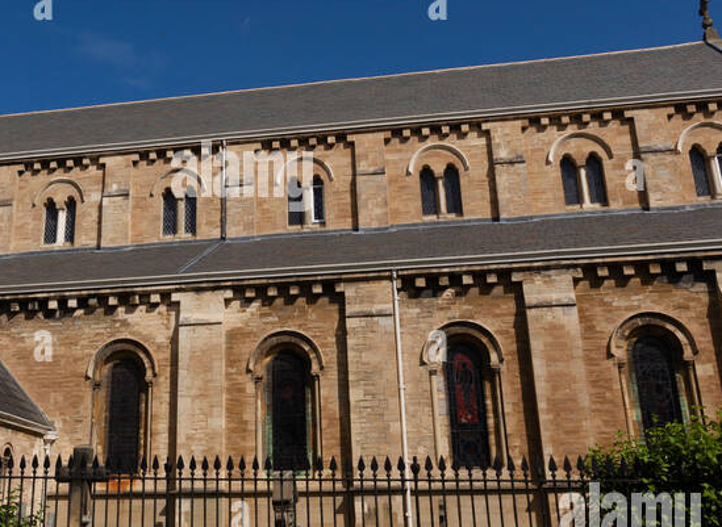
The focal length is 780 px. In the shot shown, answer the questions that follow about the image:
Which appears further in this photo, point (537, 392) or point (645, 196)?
point (645, 196)

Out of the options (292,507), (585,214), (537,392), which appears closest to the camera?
(292,507)

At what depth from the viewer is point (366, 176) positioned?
22.8 metres

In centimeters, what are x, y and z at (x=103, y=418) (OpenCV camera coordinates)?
(-621, 372, 1799)

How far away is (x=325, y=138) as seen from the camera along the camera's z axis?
920 inches

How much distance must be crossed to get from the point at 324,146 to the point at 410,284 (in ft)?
22.2

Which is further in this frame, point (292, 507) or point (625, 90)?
point (625, 90)

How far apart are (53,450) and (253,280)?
6.20 meters

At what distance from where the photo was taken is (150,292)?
18.3 m

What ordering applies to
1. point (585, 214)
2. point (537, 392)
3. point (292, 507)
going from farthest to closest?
point (585, 214) > point (537, 392) > point (292, 507)

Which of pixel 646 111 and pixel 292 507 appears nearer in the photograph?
pixel 292 507

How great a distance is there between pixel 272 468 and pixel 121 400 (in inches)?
158

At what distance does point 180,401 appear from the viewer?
17.2m

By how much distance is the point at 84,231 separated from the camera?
74.9ft

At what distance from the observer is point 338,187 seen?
2309 centimetres

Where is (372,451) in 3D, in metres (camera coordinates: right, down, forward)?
(0.15, 4.03, 17.05)

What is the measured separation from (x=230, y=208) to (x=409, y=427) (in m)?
9.06

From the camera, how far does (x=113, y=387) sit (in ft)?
60.1

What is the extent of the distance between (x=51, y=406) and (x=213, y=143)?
9.44m

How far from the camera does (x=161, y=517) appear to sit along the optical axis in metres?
15.4

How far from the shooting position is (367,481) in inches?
637

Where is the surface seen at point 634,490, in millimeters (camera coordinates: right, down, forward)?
(2900, 2470, 9128)

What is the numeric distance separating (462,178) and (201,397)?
1015 cm
